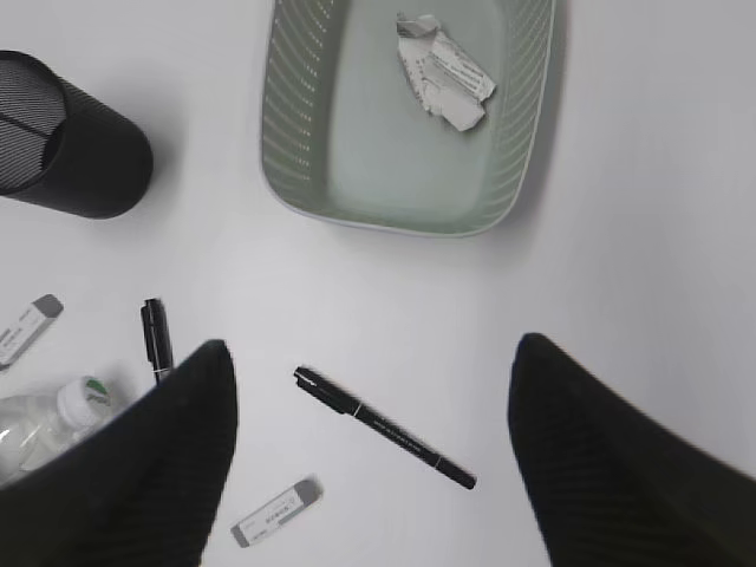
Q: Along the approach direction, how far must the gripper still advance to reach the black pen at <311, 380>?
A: about 22.3cm
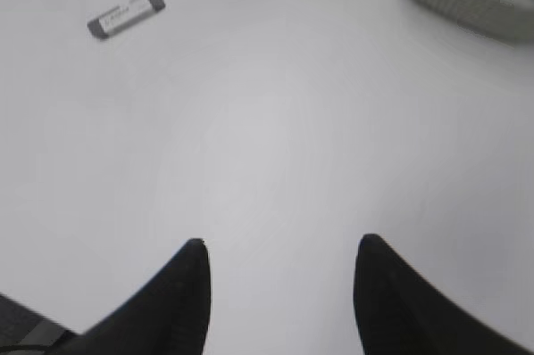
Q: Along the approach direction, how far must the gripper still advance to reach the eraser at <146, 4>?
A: about 29.0cm
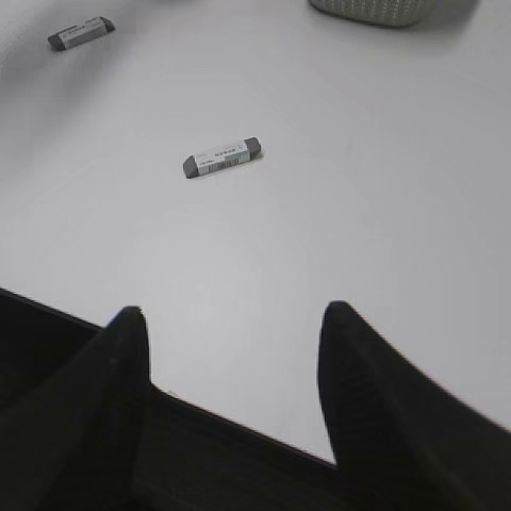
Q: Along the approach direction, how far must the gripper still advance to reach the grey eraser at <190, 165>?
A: about 30.4cm
